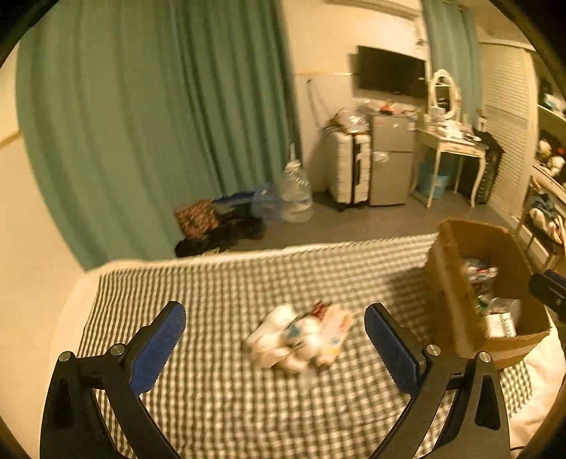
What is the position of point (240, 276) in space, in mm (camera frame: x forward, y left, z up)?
(474, 76, -79)

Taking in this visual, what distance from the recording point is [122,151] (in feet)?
2.644

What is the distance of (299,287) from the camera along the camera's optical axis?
43.4cm

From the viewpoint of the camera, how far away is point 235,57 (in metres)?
1.324

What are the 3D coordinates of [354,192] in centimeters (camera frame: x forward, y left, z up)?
(161.4, -63.3, 38.2)

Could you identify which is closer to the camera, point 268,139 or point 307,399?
point 307,399

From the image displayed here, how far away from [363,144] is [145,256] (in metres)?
1.563

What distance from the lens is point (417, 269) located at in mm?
415

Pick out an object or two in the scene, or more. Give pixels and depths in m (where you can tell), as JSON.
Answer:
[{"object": "dressing table", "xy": [449, 141], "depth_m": 1.204}, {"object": "cardboard box", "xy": [449, 282], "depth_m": 0.283}, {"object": "checked cloth", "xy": [226, 290], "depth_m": 0.453}, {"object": "water jug", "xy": [295, 191]}]

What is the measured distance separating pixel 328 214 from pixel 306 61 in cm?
132.0

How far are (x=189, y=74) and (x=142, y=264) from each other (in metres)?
1.713

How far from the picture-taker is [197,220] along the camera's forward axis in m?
1.548

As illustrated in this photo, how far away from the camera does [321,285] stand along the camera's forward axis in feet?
1.412

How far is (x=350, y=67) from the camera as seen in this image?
1.308 metres

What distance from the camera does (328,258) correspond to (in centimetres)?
47.3

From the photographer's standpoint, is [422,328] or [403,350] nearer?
[403,350]

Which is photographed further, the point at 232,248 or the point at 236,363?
the point at 232,248

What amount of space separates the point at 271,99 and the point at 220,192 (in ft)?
3.307
